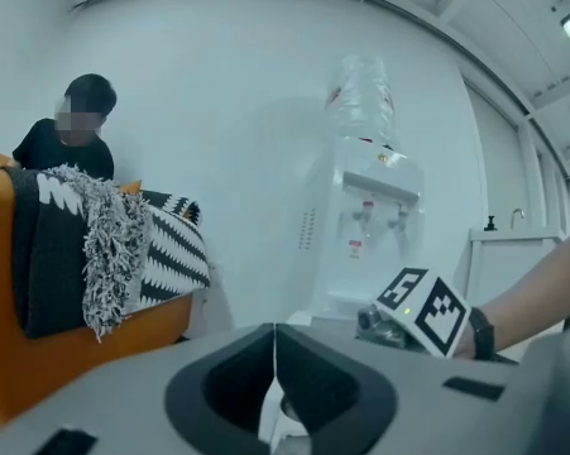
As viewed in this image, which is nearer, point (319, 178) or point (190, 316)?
point (319, 178)

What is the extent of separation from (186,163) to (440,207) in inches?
48.56

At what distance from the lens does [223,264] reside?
2.270 ft

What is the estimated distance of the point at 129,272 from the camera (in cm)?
20.8

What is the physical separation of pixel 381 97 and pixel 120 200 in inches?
29.29

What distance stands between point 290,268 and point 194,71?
1.077m

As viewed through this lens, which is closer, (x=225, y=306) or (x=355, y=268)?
(x=355, y=268)

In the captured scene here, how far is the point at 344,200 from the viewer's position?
18.29 inches

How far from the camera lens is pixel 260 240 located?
71.8 centimetres

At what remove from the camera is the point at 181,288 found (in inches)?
14.96

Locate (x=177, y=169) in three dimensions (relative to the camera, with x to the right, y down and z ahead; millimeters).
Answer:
(-440, -240, 702)

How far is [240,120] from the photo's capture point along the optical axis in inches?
29.80

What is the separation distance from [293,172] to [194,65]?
0.810 meters

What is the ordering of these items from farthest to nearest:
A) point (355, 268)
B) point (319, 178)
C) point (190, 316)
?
point (190, 316)
point (319, 178)
point (355, 268)

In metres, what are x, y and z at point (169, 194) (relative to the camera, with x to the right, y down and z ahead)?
(-0.463, -0.138, 0.689)

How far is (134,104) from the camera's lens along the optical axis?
70.2cm

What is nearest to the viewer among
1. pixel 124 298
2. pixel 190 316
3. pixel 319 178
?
pixel 124 298

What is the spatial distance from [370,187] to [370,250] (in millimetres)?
164

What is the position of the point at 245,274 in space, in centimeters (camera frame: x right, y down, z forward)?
(-14.8, 18.0, 69.9)

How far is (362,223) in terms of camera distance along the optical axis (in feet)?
1.546

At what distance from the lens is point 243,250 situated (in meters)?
0.706

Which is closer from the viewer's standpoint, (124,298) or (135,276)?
(124,298)

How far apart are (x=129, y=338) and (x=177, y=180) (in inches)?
24.06
